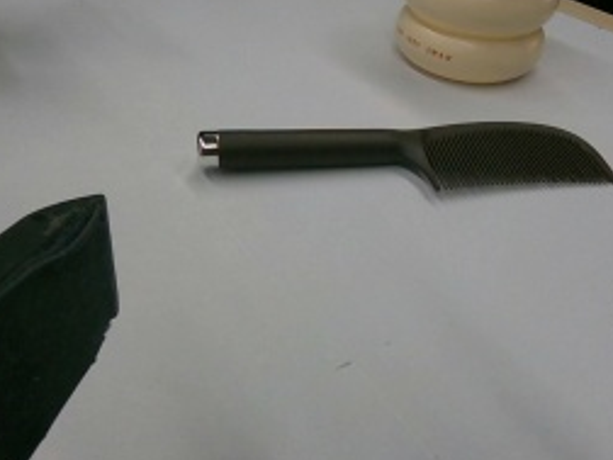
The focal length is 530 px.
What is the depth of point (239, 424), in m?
0.169
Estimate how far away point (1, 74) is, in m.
0.331
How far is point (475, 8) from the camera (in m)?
0.313
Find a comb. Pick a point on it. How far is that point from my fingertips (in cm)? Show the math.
Where the fingertips would meet: at (366, 222), depth ≈ 11.2 cm
Comb: at (485, 152), depth ≈ 27.7 cm
Ahead = object depth - fingertip depth = 27.7 - 11.2 = 16.5 cm
Right of the fingertips ≈ 7.6 cm
Down from the fingertips ≈ -2.5 cm
Straight-line distance = √(ahead² + right² + down²) = √(16.5² + 7.6² + (-2.5)²) = 18.3 cm
